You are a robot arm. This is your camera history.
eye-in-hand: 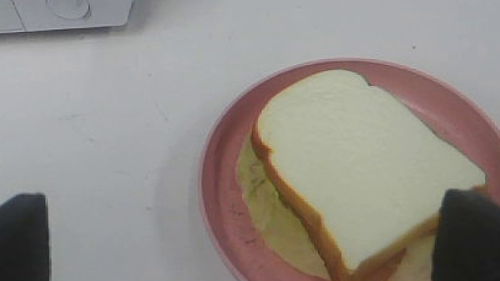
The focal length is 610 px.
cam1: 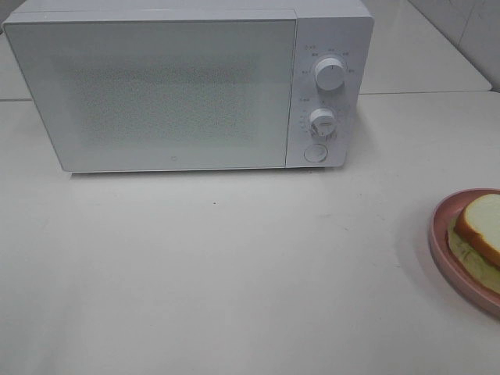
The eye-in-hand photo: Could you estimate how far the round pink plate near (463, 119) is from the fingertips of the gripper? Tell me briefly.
35.3 centimeters, roughly.
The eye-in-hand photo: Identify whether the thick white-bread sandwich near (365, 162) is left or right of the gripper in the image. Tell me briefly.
From what I can see, right.
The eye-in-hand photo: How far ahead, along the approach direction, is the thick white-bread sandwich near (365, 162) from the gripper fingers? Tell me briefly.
23.6 centimeters ahead.
